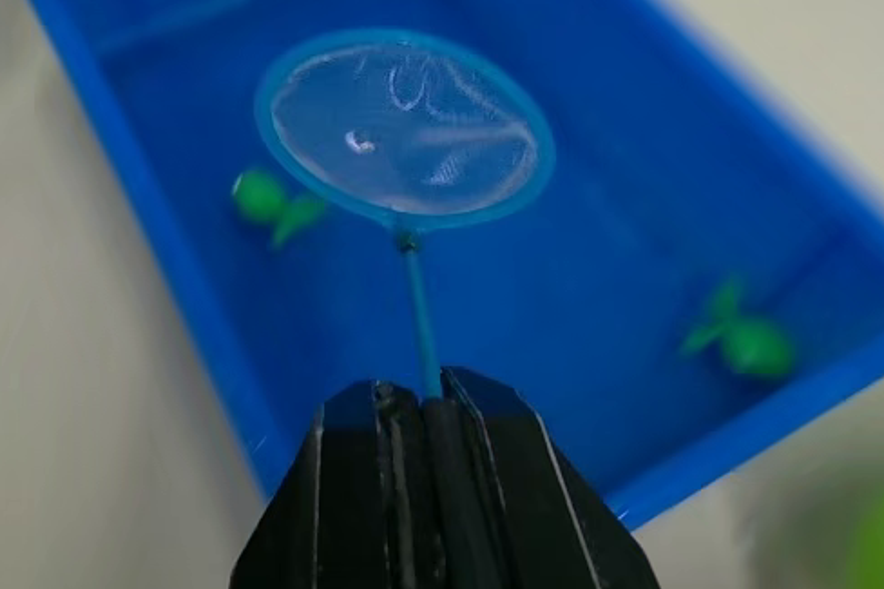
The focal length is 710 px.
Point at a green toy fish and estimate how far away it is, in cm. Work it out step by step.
Pixel: (758, 348)
Edge pixels: (710, 317), (793, 368)
Size in the image = √((793 − 710)² + (368 − 317)²) = 97 px
Physical size ≈ 3.2 cm
Distance = focal length × physical size ÷ size in the image = 710 × 3.2 ÷ 97 = 23.4 cm
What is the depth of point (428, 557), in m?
0.06
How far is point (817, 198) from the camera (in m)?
0.22
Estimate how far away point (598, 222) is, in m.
0.28
